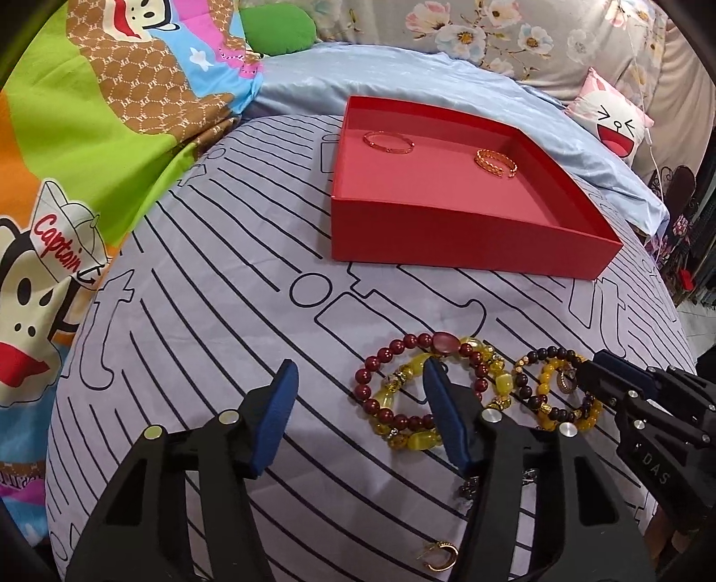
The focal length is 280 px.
Input: Is the gap between the camera and the surface at (402, 290) smaller than 3.2 inches? Answer yes or no.
Output: No
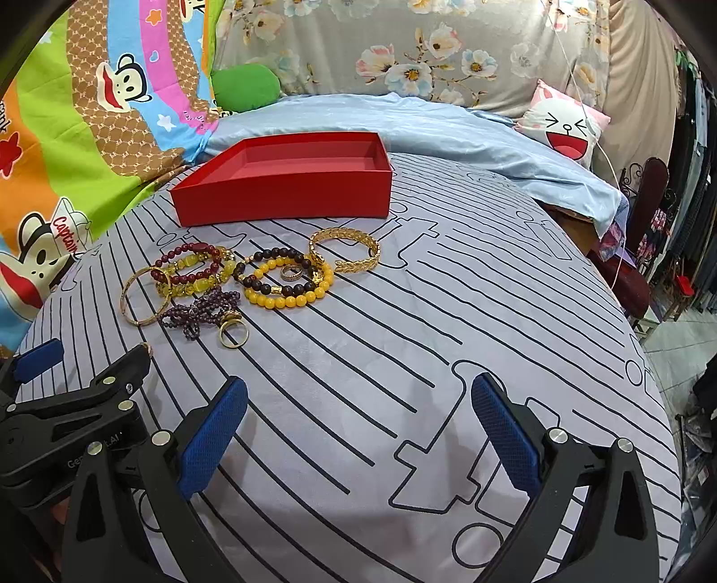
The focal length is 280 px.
Input: Is the gap between the camera and the surface at (195, 273) smaller than 15 inches? Answer yes or no.
Output: Yes
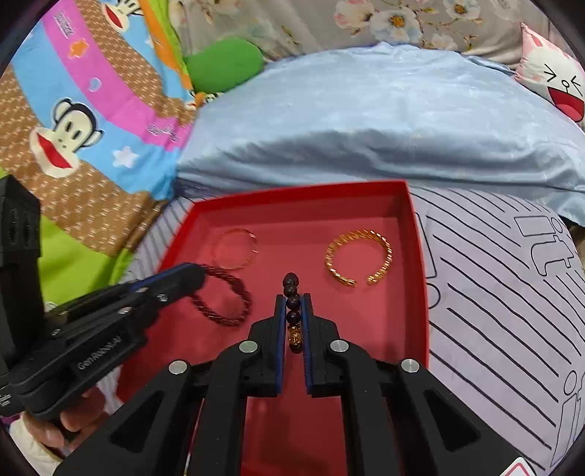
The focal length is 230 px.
Input: Is the gap between the camera and the surface at (304, 424) smaller than 3 inches? Answer yes or no.
Output: No
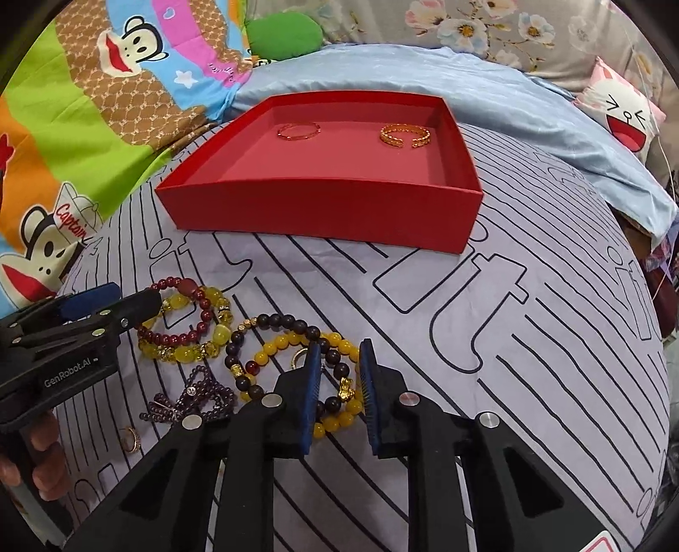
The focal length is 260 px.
Input: Is the gap between the camera and the surface at (284, 154) smaller than 20 inches? Answer yes or no.
Output: Yes
